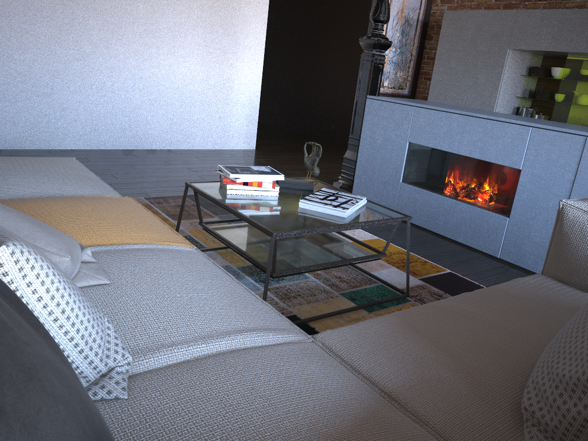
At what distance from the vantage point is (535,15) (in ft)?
16.8

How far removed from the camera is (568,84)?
524cm

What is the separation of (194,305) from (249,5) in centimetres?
486

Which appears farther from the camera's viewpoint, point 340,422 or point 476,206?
point 476,206

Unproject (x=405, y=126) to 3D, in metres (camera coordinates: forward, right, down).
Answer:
(3.64, 0.80, -0.69)

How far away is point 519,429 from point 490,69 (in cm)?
532

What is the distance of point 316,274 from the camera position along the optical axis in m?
2.56

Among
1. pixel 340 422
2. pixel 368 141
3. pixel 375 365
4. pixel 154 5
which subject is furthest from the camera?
pixel 154 5

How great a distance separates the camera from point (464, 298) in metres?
1.58

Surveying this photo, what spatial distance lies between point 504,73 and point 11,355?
19.1 ft

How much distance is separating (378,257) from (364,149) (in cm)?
183

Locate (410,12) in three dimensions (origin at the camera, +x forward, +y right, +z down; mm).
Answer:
(6688, 1527, -2770)

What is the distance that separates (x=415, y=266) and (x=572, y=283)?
1095 mm

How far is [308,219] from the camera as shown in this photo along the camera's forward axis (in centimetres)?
208

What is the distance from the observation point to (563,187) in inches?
110

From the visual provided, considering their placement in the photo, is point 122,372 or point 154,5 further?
point 154,5

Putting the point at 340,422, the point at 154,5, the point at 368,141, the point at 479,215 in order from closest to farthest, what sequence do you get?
the point at 340,422, the point at 479,215, the point at 368,141, the point at 154,5

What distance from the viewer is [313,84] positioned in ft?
24.2

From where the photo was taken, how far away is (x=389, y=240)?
7.64ft

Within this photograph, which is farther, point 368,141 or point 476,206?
point 368,141

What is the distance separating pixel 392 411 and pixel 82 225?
1178 mm

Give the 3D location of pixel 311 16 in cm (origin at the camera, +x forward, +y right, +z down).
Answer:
(729, 25, -296)

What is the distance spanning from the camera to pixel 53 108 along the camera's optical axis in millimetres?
4606
